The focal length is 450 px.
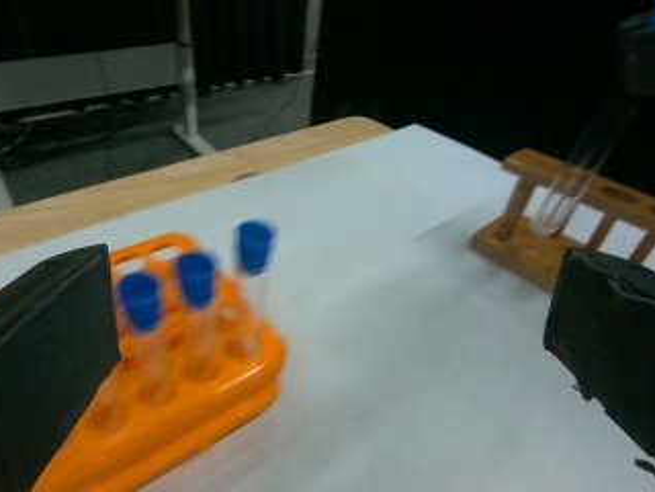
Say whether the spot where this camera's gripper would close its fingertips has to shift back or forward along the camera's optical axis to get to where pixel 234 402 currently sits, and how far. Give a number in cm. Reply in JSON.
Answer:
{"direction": "forward", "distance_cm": 10.4}

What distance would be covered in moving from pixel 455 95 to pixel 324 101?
52.4 cm

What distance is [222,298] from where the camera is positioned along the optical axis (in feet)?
0.798

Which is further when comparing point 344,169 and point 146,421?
point 344,169

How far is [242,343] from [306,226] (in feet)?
0.629

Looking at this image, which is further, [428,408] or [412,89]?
[412,89]

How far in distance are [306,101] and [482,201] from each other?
2.040m

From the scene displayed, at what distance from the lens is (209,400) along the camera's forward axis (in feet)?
0.651

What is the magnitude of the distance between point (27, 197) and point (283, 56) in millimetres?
1587

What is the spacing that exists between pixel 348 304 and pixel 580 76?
833 mm

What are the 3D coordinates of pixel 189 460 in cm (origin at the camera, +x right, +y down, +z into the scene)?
(-7.0, 10.8, 21.9)

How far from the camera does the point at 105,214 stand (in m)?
0.402

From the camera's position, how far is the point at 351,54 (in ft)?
4.566

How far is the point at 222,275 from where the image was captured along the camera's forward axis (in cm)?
26.1

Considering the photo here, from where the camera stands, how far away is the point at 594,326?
79 mm

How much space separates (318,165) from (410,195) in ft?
0.343

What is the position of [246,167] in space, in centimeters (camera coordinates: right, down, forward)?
(-9.3, -9.0, 50.5)

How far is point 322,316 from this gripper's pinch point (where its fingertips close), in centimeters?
20.0

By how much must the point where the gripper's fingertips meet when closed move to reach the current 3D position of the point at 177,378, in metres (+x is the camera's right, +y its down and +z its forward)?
(-0.069, 0.054, 0.087)

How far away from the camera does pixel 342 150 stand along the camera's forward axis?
519 millimetres

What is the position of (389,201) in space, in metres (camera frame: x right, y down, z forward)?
(0.060, -0.043, 0.440)

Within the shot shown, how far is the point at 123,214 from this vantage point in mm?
406

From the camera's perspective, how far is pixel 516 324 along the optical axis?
32.7 cm

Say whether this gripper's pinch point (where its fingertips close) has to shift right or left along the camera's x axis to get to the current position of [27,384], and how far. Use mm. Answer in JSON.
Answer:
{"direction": "left", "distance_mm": 42}

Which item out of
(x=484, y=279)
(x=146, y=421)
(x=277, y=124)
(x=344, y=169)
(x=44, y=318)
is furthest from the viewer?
(x=277, y=124)

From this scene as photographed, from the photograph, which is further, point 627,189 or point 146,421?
point 627,189

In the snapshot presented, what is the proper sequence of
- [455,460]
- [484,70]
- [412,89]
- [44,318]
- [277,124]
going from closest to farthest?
[44,318]
[455,460]
[484,70]
[412,89]
[277,124]
